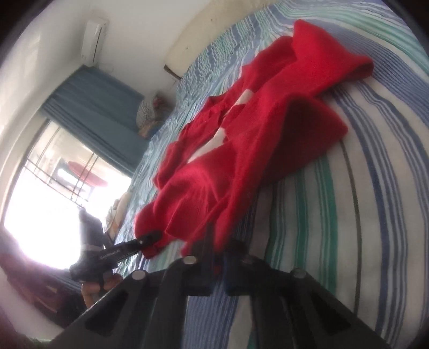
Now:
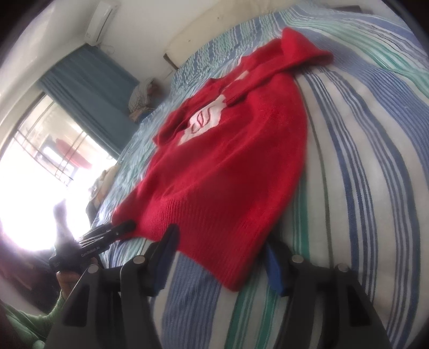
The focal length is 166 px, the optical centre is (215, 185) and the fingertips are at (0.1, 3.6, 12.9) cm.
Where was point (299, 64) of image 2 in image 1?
[334, 83]
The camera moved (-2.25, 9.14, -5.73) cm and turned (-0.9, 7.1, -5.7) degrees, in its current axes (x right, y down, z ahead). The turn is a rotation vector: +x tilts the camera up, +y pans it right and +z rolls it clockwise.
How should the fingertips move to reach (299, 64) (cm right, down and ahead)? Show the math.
Match in image 1: (334, 83)
Lens distortion: too large to triangulate
Estimated depth: about 16.7 cm
Right of the camera: about 12.0 cm
Down from the camera: about -17.3 cm
From the fingertips = (right, down, depth) - fingertips = (12.0, -17.3, 16.7) - (0.1, 3.6, 12.9) = (11.9, -20.9, 3.8) cm
Between the fingers? no
